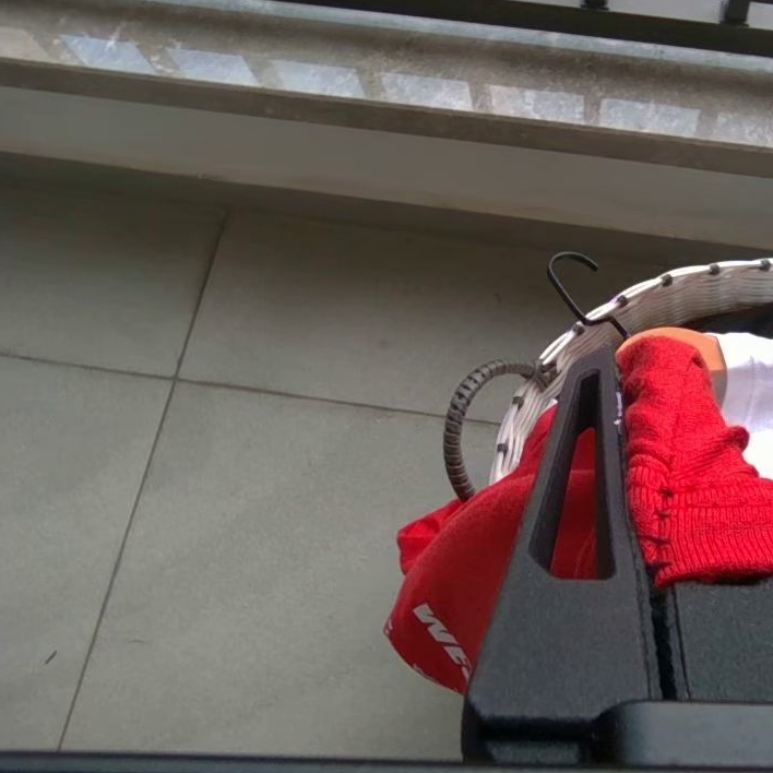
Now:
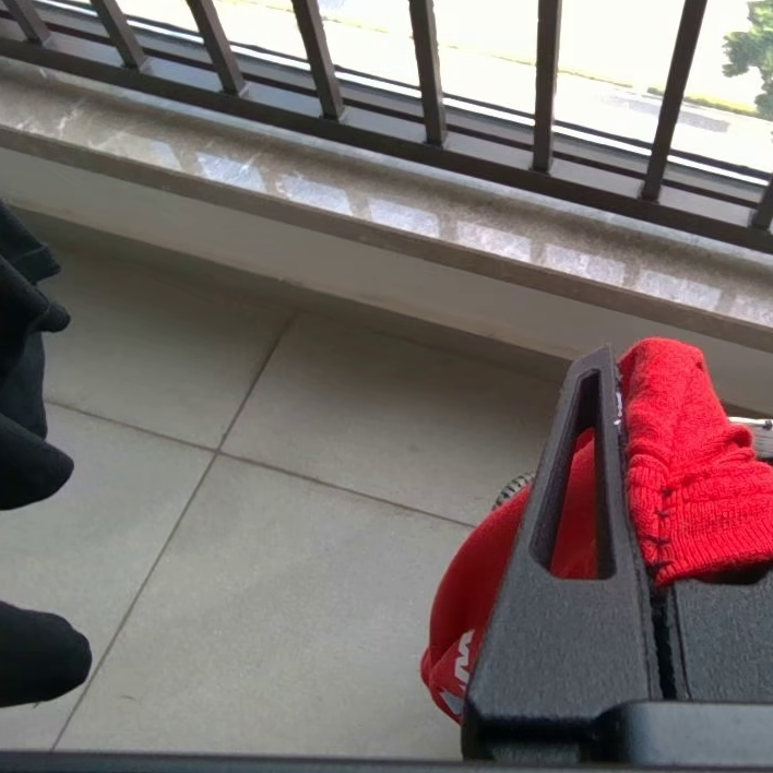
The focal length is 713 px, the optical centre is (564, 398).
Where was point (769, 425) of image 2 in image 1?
[766, 265]
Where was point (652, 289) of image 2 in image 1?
[615, 121]
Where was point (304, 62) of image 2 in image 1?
out of view
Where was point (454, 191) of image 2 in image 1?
[365, 35]
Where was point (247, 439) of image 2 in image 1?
[204, 361]
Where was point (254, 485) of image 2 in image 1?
[221, 408]
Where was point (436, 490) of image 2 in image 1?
[415, 386]
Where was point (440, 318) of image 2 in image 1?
[385, 193]
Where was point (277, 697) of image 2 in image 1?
[287, 621]
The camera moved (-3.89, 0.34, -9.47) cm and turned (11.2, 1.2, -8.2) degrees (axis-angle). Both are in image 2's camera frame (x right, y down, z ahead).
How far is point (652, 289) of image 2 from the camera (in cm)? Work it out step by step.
In image 1: (615, 121)
Lens distortion: small
Without the rotation = (615, 121) rotated by (-11.2, -1.2, 8.2) degrees = (625, 280)
Disparity in x = 625 − 652 = -27 px
Pixels from centre = 625 − 564 = 61 px
Depth = (focal length × move right − pixels from centre × move ahead) / disparity = (713 × (-3.89) − 61 × (-9.47)) / (-27) = (-2773.57 − (-577.67)) / (-27) = -2195.9 / (-27) = 81.3 cm
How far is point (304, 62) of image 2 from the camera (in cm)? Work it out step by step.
In image 1: out of view, so can't triangulate
Depth by eye ≈ 87.8 cm
